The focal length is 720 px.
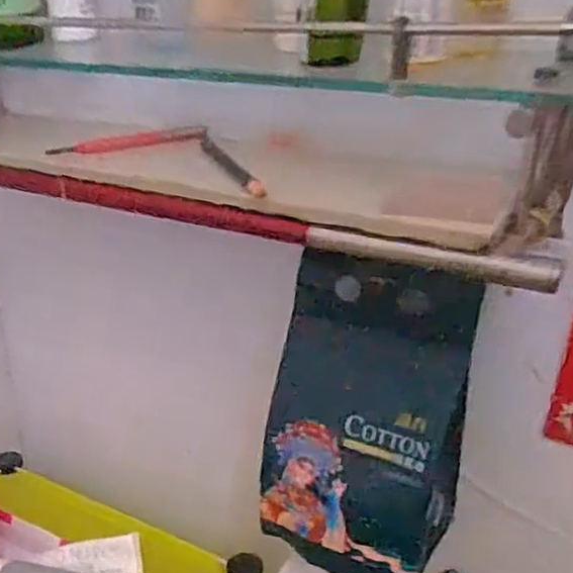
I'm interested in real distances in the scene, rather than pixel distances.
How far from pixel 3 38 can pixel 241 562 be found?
1.673 feet

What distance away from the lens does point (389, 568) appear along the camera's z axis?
0.532 metres

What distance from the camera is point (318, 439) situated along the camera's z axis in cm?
54.3

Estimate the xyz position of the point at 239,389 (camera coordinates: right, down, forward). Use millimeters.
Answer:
(-51, 111, 743)

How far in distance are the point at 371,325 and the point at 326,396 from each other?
0.064 metres

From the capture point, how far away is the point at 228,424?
749mm

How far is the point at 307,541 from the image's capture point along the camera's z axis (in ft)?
1.840

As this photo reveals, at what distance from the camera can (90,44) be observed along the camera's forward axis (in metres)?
0.609

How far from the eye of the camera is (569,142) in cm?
48.5

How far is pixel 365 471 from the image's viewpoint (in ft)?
1.738

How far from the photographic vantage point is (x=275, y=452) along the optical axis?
0.557 meters

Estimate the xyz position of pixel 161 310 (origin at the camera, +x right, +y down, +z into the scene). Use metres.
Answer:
(-0.130, 0.029, 0.730)

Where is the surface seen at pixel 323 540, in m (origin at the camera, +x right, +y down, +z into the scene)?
(0.030, 0.204, 0.552)

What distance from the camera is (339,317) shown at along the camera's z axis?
1.742ft
